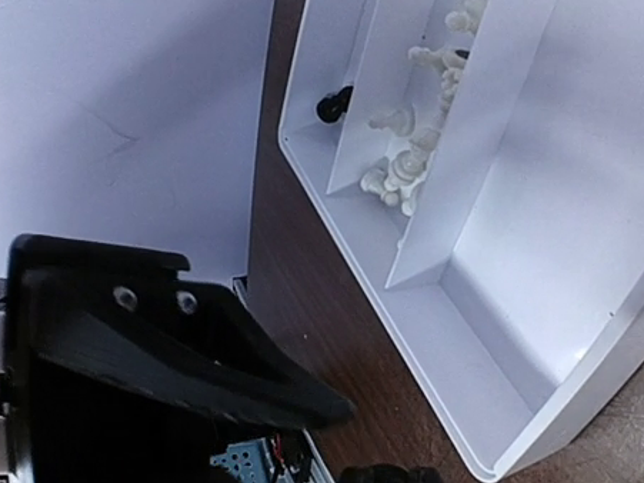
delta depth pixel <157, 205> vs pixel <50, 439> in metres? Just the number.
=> 0.477
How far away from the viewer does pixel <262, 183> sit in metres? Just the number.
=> 0.540
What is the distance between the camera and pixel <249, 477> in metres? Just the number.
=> 0.597
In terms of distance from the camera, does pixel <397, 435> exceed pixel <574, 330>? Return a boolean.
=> true
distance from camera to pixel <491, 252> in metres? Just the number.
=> 0.202
